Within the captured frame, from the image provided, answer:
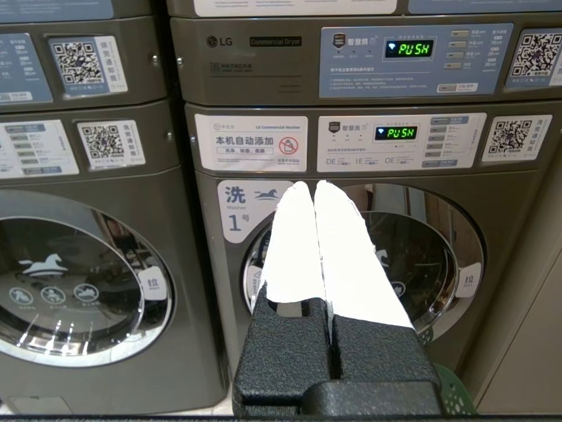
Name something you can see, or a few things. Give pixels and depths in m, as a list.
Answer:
- laundry basket (453,396): 0.915 m

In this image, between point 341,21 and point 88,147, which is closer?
point 341,21

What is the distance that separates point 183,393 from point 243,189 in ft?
2.420

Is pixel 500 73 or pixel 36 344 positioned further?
pixel 36 344

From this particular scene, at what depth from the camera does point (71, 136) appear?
0.641 metres

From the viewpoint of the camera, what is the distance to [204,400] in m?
1.151

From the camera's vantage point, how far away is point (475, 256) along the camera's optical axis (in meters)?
0.800

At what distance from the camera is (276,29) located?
0.536 meters

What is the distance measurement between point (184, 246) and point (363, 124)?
1.478 ft

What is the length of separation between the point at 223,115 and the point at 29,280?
0.589 m

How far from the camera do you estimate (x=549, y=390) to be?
3.414 ft

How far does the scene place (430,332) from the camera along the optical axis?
3.007 ft

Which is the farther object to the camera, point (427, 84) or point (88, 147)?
point (88, 147)

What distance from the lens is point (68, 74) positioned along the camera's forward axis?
1.916ft

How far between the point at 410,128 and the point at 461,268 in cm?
36.3

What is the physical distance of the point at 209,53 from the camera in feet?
1.838

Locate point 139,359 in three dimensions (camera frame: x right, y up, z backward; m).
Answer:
(-0.368, -0.385, -0.995)

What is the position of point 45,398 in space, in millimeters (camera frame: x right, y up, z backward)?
(-662, -528, -1074)
